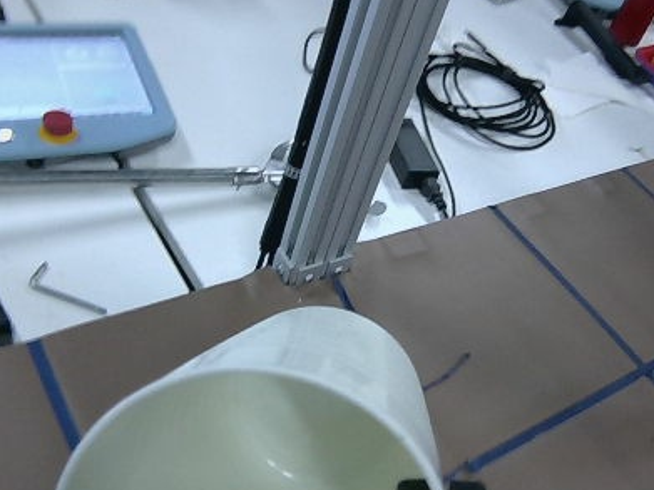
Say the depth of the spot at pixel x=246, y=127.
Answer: Its depth is about 95.0 centimeters.
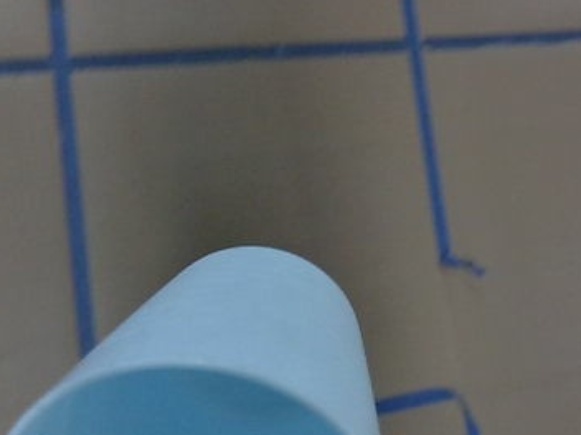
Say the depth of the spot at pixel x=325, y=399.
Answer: Its depth is about 13.8 centimeters.
